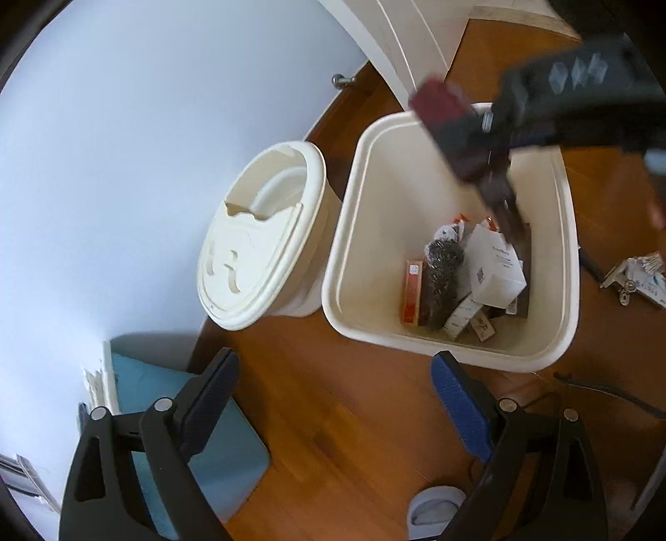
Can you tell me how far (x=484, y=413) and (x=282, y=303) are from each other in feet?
1.345

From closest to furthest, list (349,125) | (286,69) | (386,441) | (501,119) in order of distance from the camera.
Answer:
(501,119), (386,441), (286,69), (349,125)

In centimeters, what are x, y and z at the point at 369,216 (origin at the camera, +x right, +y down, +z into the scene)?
(4.0, -7.1, 27.0)

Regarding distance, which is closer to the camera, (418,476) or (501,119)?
(501,119)

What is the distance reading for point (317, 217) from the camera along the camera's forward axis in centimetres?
38.1

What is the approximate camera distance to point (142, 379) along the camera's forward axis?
46.4cm

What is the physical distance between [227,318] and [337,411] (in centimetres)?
28.3

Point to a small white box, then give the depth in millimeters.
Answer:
[495, 266], 255 millimeters

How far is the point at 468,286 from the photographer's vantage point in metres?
0.316

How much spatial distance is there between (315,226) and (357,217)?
14.3cm

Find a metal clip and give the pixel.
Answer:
[615, 275]

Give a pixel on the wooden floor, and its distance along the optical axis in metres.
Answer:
(341,420), 0.464 metres

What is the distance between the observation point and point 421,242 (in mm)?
390

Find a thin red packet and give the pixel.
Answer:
(412, 287)

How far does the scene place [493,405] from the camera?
0.225 ft

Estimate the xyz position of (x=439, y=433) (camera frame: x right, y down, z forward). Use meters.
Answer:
(0.181, 0.256, 0.351)

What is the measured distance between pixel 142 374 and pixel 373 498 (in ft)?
1.976

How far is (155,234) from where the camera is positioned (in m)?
0.492

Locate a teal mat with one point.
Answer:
(208, 450)

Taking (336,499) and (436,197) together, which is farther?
(336,499)

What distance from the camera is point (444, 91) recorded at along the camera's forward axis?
111 mm

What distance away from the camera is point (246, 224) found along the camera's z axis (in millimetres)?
458

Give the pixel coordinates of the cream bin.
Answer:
(558, 216)
